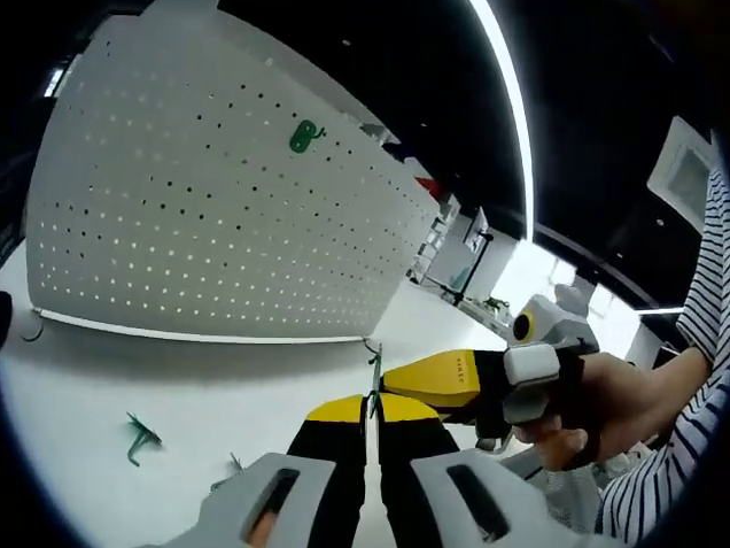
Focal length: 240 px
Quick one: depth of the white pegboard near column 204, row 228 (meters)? 0.238 m
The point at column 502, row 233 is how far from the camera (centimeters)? 486.3 cm
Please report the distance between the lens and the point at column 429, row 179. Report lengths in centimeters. 435.6 cm
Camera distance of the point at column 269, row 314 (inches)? 14.3 in
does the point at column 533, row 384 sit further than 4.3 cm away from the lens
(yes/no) yes
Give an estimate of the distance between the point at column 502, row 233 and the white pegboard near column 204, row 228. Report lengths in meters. 5.752 m
